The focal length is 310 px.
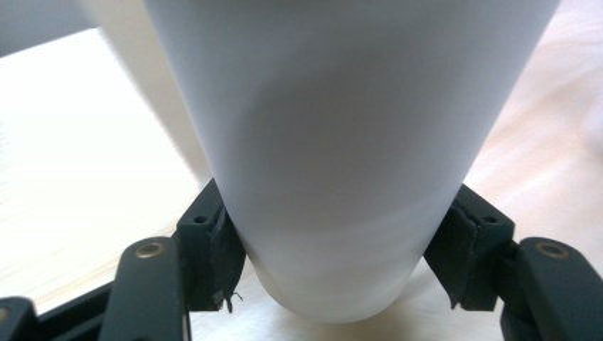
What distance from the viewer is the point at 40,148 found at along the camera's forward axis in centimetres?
24.4

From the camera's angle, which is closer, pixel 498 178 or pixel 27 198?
pixel 498 178

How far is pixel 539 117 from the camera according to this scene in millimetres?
182

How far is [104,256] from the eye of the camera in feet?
0.54

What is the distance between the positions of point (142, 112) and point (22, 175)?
3.72 inches

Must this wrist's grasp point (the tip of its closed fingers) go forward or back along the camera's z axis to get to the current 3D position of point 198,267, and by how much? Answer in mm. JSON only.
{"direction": "back", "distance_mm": 43}

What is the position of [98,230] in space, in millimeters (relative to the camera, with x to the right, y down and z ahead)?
(-117, 35, 177)

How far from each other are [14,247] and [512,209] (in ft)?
0.88

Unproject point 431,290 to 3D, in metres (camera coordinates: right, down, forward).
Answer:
(0.054, 0.050, 0.128)

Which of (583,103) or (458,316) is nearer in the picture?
(458,316)

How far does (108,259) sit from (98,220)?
3.2 cm

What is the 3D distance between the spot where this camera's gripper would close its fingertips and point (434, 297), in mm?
65

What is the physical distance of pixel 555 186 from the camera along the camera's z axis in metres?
0.15

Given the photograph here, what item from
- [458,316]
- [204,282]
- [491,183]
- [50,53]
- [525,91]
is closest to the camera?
[204,282]

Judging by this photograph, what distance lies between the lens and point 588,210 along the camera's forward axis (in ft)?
0.46

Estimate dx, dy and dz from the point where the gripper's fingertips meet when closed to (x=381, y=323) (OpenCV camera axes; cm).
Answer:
(2.3, 5.4, 1.0)

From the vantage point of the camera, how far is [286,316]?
13.0cm

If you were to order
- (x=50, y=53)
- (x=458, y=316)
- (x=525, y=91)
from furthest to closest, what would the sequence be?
(x=50, y=53), (x=525, y=91), (x=458, y=316)

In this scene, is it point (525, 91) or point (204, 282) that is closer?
point (204, 282)

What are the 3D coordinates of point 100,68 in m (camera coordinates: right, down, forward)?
(-0.224, -0.113, 0.340)

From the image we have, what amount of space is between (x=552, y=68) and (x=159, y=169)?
0.909ft

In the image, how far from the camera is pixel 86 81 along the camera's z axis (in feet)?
1.06

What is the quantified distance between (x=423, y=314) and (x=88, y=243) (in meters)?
0.18

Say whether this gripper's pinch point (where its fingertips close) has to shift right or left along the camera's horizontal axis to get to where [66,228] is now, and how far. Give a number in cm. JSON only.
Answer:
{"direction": "left", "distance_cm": 15.0}

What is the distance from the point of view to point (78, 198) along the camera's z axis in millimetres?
198

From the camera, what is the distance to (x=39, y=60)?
1.273 feet

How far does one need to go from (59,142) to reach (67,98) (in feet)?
0.26
